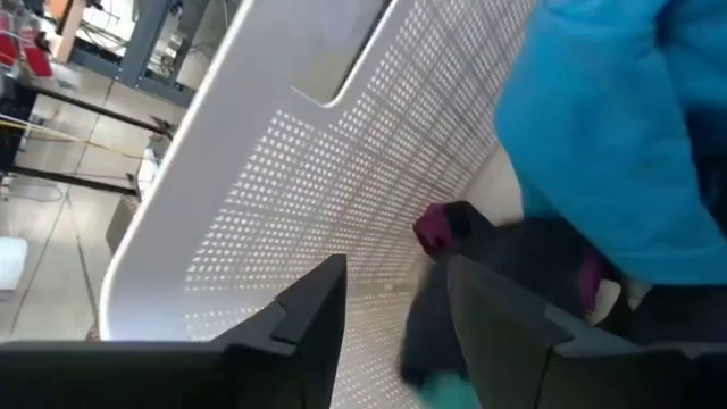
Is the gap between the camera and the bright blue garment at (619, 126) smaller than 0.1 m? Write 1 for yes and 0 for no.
0
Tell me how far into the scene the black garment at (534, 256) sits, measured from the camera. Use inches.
7.4 in
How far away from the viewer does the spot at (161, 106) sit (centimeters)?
297.4 cm
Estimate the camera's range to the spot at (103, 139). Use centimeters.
292.1 cm
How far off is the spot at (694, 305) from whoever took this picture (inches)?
6.1 in
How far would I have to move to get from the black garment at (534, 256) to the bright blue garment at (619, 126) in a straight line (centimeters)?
7.9 cm
